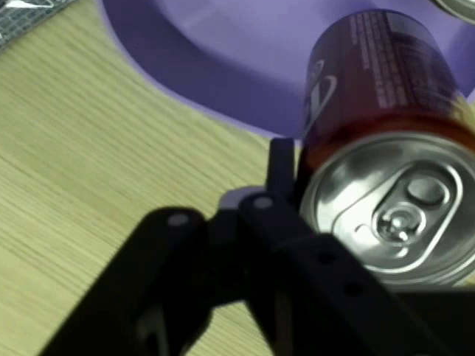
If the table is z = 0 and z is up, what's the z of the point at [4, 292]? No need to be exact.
It's 0 cm up.
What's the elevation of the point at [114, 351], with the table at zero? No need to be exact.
Its height is 20 cm.
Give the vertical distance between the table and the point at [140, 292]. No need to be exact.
Its height is 19 cm.
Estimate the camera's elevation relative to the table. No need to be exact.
It's 26 cm up.
